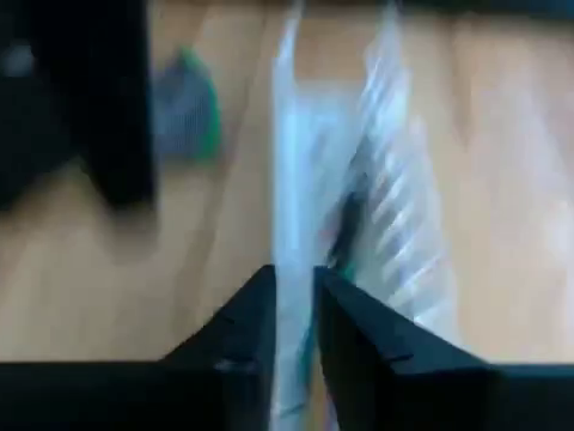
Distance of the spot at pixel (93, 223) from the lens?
approximately 0.189 m

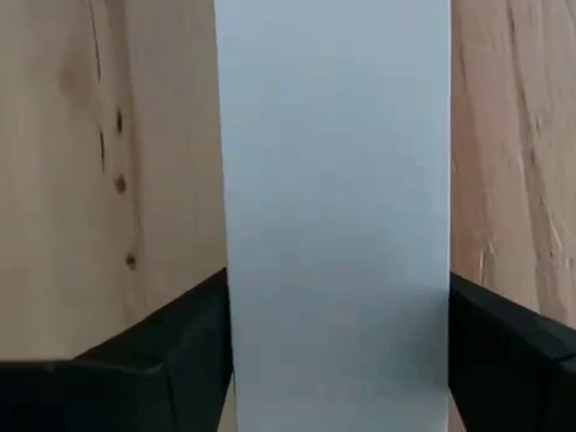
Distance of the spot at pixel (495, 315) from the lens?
approximately 0.073 m

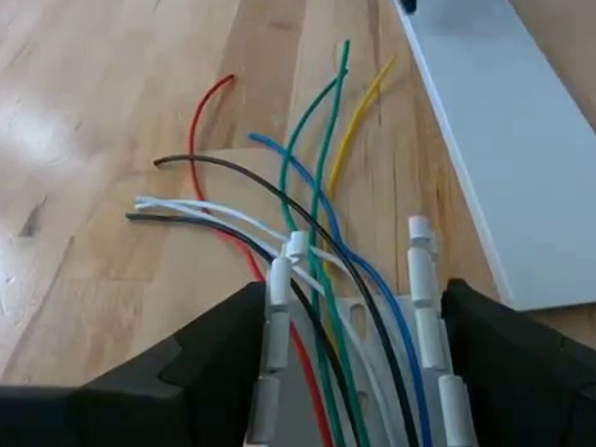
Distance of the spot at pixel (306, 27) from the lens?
approximately 0.238 m

